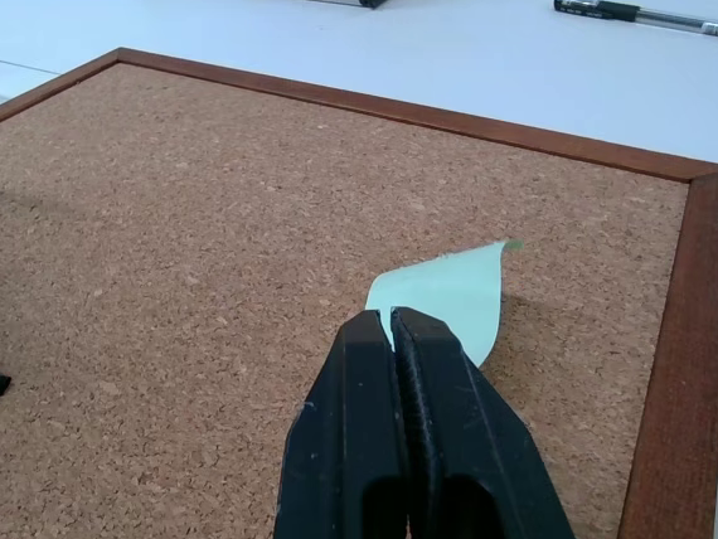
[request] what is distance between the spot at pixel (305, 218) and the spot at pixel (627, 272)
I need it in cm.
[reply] I'd say 12.0 cm.
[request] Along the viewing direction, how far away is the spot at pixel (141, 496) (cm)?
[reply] Around 12.4 cm.
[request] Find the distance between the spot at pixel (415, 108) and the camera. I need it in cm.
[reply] The depth is 26.2 cm.
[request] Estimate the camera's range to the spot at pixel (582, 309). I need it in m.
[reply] 0.164 m from the camera.
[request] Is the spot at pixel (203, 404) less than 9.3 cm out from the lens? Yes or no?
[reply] no
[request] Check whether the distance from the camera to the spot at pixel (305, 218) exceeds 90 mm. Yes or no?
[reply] yes
